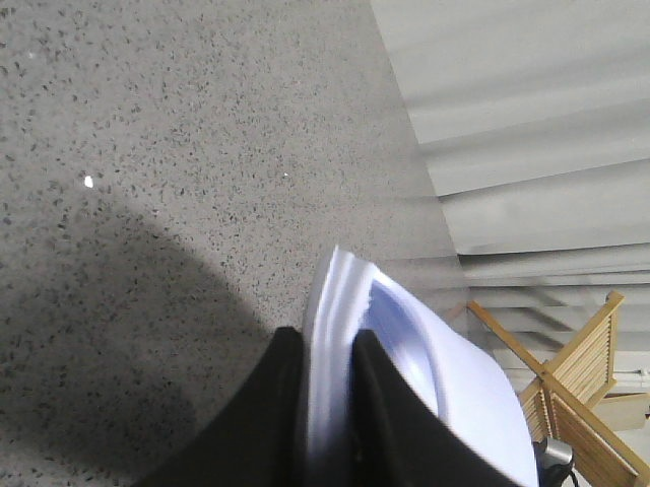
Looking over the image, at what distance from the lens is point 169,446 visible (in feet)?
0.760

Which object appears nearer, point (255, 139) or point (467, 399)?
point (467, 399)

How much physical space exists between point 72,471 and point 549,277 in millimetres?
1025

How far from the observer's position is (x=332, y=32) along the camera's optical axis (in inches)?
18.43

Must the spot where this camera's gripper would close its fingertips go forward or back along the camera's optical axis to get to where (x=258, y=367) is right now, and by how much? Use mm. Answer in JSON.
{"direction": "back", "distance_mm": 24}

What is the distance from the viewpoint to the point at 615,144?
0.728 m

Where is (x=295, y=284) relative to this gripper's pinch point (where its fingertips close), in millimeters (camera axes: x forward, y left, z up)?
(242, 22, -11)

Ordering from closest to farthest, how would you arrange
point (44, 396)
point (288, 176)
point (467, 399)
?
1. point (467, 399)
2. point (44, 396)
3. point (288, 176)

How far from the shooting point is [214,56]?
0.293 meters

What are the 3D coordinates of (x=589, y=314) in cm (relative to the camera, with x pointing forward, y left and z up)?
(113.7, -59.4, -20.4)

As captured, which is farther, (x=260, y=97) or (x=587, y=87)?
(x=587, y=87)

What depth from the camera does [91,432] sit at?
0.640ft

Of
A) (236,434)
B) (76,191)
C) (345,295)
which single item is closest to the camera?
(236,434)

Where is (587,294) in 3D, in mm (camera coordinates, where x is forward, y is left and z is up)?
(1084, -562, -153)

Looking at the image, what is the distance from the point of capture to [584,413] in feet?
2.903

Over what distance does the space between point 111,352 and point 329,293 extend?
0.136 metres

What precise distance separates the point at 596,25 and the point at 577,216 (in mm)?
385

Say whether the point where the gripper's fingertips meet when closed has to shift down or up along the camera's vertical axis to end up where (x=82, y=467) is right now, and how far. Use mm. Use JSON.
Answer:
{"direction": "down", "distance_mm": 59}

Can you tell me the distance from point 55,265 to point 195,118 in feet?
0.377

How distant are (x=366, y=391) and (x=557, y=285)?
1108 mm

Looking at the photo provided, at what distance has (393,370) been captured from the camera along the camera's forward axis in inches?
3.67

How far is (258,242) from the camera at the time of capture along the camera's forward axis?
31.8 centimetres

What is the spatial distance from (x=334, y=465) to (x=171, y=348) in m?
0.168

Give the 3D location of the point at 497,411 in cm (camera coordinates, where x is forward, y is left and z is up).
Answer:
(16.0, -5.4, -6.0)

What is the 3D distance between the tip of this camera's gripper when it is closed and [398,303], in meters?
0.040

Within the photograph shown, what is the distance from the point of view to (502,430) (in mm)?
158

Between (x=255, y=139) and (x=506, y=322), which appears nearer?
(x=255, y=139)
